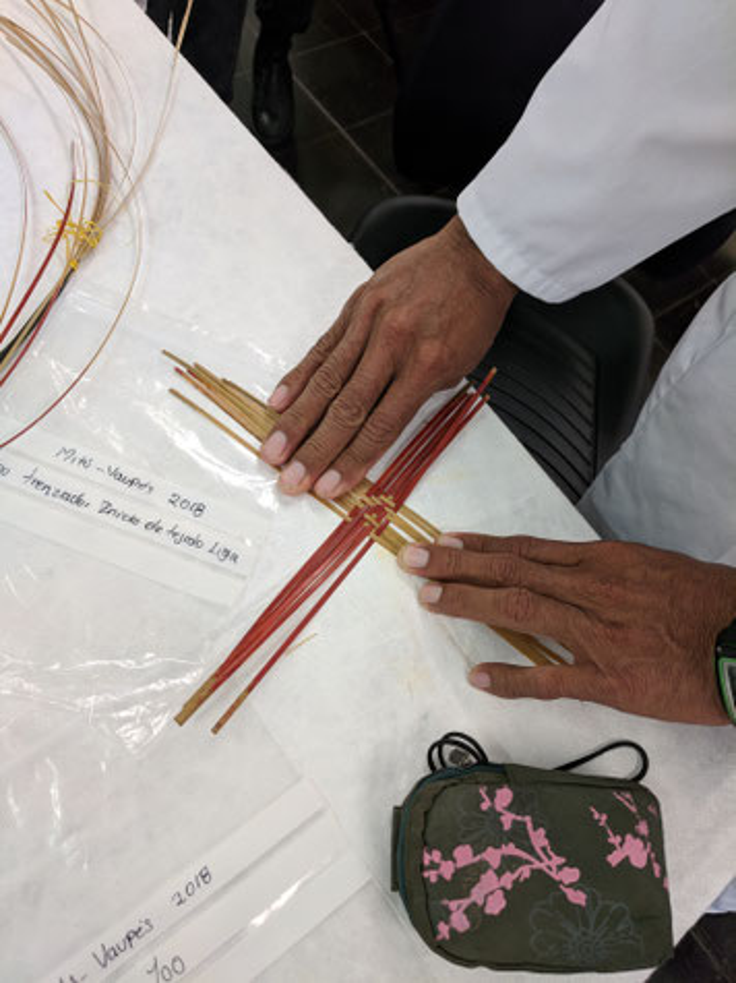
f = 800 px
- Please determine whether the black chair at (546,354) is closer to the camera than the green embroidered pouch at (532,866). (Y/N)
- N
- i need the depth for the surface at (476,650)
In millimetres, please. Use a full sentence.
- The surface at (476,650) lies at roughly 577 millimetres from the camera.
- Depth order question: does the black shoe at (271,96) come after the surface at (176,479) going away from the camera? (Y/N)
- Y
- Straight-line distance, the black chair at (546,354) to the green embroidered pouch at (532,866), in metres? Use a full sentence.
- The real-world distance between the black chair at (546,354) and the green embroidered pouch at (532,866) is approximately 0.51 metres.
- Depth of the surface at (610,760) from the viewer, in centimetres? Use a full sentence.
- The surface at (610,760) lies at roughly 56 centimetres from the camera.
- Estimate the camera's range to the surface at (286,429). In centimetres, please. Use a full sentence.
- In camera coordinates, the surface at (286,429) has a depth of 59 centimetres.
